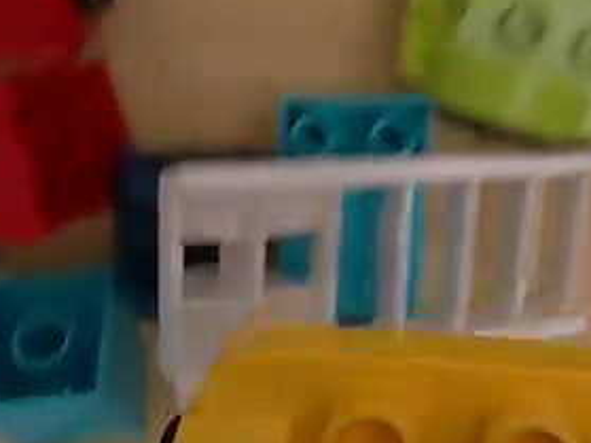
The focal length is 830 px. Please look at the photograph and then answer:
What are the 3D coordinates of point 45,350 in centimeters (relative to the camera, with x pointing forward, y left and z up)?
(19.9, 5.6, -2.9)

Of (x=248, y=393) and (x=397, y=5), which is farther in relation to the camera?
(x=397, y=5)

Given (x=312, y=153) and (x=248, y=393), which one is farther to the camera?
(x=312, y=153)

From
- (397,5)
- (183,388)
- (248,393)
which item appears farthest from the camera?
(397,5)

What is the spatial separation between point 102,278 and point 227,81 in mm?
55

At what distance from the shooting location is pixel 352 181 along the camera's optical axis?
16.6 cm

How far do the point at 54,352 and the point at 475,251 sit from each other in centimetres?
10.1

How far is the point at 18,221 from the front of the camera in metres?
0.185

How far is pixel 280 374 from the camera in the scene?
87 millimetres

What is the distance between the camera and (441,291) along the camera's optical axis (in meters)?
0.193

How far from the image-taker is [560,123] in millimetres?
169

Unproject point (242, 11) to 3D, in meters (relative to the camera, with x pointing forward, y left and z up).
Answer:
(0.195, 0.012, 0.049)

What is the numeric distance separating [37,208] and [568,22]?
0.386 feet

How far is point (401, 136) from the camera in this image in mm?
178

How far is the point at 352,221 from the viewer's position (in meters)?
0.180

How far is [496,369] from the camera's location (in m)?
0.083

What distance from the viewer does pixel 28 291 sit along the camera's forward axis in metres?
0.205

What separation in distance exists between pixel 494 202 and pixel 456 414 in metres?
0.121

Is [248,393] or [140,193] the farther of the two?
[140,193]

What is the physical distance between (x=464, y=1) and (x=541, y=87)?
0.024 meters

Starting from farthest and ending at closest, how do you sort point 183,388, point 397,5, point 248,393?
point 397,5
point 183,388
point 248,393

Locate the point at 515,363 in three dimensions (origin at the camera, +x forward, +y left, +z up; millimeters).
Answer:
(84, -23, -15)
